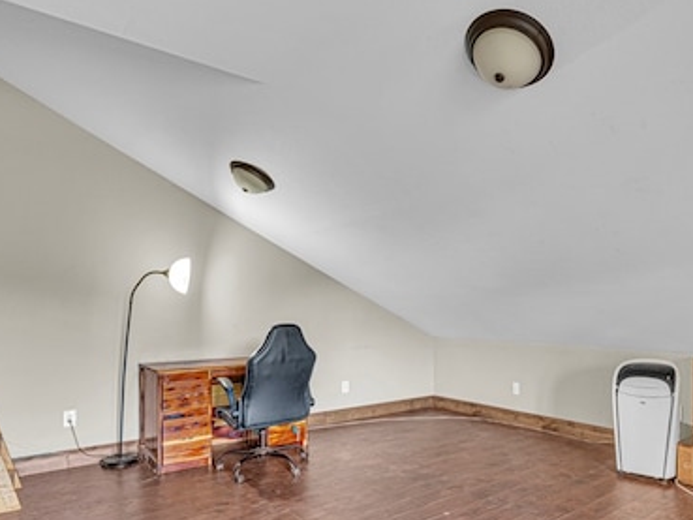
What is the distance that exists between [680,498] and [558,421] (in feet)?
5.26

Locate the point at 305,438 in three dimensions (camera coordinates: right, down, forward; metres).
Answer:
(-0.32, 1.45, 4.42)

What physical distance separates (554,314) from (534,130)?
213 centimetres

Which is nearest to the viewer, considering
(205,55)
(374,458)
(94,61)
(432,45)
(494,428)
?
(432,45)

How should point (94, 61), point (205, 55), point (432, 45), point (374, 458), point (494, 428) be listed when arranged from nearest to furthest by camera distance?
1. point (432, 45)
2. point (205, 55)
3. point (94, 61)
4. point (374, 458)
5. point (494, 428)

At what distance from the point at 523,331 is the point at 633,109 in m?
2.99

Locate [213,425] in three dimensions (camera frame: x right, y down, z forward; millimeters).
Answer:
(-1021, 1311, 4405)

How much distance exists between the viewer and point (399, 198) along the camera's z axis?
3206mm

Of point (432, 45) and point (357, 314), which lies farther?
point (357, 314)

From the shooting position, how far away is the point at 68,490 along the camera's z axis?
3.66 meters

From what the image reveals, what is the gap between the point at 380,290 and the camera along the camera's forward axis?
16.0ft

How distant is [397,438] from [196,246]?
93.2 inches

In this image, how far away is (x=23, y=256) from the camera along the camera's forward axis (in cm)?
414

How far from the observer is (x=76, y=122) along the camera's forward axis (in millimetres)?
4318

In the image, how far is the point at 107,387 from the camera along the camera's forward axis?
14.2 ft

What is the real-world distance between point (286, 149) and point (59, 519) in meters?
2.42

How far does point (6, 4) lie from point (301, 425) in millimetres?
3193

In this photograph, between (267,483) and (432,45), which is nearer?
(432,45)

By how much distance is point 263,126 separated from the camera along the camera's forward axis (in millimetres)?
3145

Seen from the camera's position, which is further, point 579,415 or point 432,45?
point 579,415

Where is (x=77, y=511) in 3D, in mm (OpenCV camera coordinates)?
(-1518, 1458, 3295)

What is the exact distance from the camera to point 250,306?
5.01m

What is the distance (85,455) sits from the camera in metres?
4.19
